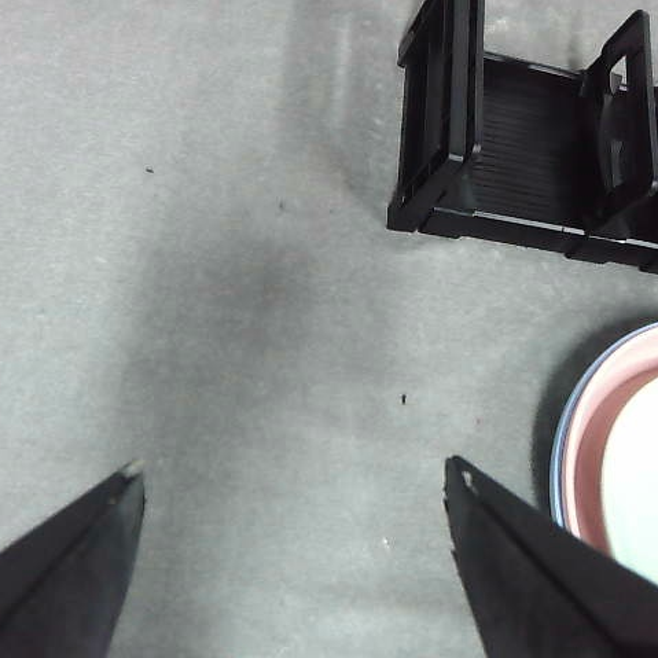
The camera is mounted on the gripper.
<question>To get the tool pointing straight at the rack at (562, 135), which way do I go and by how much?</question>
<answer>right 6.4 inches, up 1.9 inches</answer>
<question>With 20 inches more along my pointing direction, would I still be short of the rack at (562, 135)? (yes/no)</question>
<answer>no</answer>
